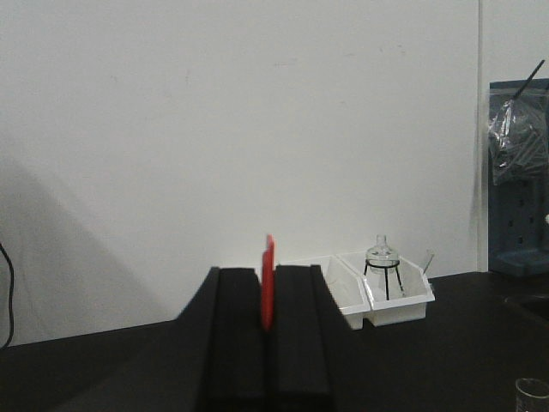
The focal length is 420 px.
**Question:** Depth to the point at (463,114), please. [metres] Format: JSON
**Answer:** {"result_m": 1.174}

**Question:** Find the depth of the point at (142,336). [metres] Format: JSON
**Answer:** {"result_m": 1.023}

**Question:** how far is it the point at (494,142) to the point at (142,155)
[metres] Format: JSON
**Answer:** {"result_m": 0.919}

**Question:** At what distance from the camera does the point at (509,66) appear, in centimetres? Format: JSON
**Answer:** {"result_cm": 117.6}

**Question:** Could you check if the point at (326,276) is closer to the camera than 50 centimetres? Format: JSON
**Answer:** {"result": false}

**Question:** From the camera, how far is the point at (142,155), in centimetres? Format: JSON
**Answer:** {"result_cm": 101.9}

